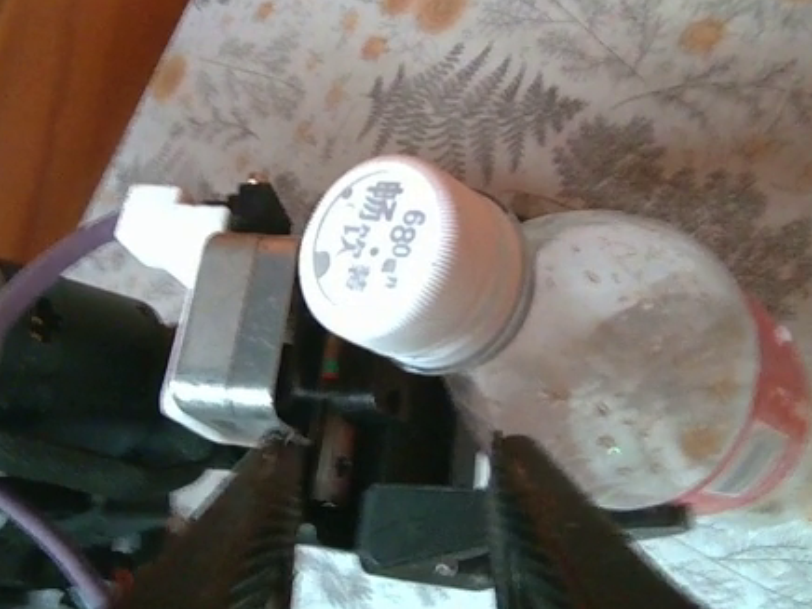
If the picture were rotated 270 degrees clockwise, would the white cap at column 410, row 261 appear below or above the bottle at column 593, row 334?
below
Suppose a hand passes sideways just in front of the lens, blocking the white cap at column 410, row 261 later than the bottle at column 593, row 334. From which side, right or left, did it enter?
right
